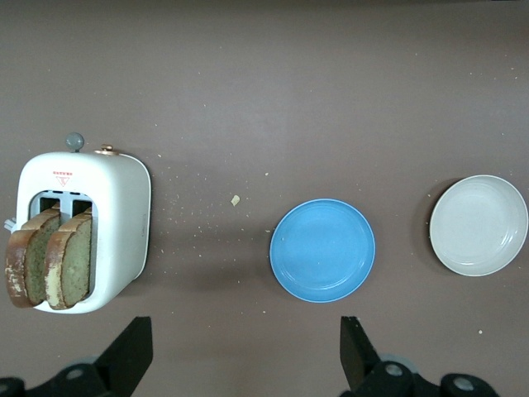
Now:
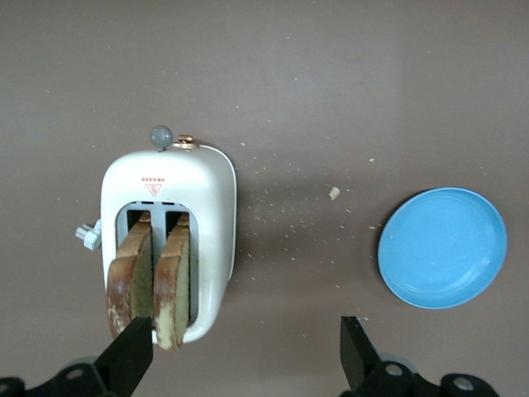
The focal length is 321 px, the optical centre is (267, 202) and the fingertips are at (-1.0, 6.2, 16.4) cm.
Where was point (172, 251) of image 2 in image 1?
[68, 228]
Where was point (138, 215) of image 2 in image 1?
[52, 203]
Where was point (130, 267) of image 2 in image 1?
[29, 236]
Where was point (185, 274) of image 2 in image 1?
[84, 251]
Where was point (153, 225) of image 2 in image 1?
[61, 210]
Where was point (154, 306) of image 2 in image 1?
[45, 267]
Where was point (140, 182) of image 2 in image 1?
[51, 174]
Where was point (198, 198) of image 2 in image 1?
[99, 190]
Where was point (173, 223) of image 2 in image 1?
[79, 211]
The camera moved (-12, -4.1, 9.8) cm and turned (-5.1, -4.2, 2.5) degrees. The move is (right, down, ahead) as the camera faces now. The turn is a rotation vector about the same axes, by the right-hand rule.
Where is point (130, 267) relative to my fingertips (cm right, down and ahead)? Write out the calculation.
Same point in image 1: (29, 236)
Lens distortion: small
Without the rotation = (29, 236) rotated by (5.1, 4.2, -2.5) degrees = (66, 216)
Parallax in x = 66 - 130 = -64 px
Pixels from centre = 66 - 267 = -201 px
Depth = (focal length * move right - pixels from centre * move ahead) / parallax = (321 * (-12) - (-201) * 9.8) / (-64) = (-3852 - (-1969.8)) / (-64) = -1882.2 / (-64) = 29.4 cm
Right of the camera = (x - centre x) * depth / focal length = (130 - 267) * 29.4 / 321 = -12.5 cm
Down from the camera = (y - centre y) * depth / focal length = (267 - 202) * 29.4 / 321 = 6.0 cm
From the fingertips = (right, down, depth) - fingertips = (-12.5, 6.0, 29.4) - (-1.0, 6.2, 16.4) = (-11.5, -0.2, 13.0) cm
Between the fingers? no
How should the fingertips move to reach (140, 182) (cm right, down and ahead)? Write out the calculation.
Same point in image 1: (51, 174)
Lens distortion: small
Without the rotation = (51, 174) rotated by (5.1, 4.2, -2.5) degrees = (80, 156)
Parallax in x = 80 - 140 = -60 px
Pixels from centre = 80 - 267 = -187 px
Depth = (focal length * move right - pixels from centre * move ahead) / parallax = (321 * (-12) - (-187) * 9.8) / (-60) = (-3852 - (-1832.6)) / (-60) = -2019.4 / (-60) = 33.7 cm
Right of the camera = (x - centre x) * depth / focal length = (140 - 267) * 33.7 / 321 = -13.3 cm
Down from the camera = (y - centre y) * depth / focal length = (182 - 202) * 33.7 / 321 = -2.1 cm
From the fingertips = (right, down, depth) - fingertips = (-13.3, -2.1, 33.7) - (-1.0, 6.2, 16.4) = (-12.3, -8.3, 17.3) cm
Between the fingers? no
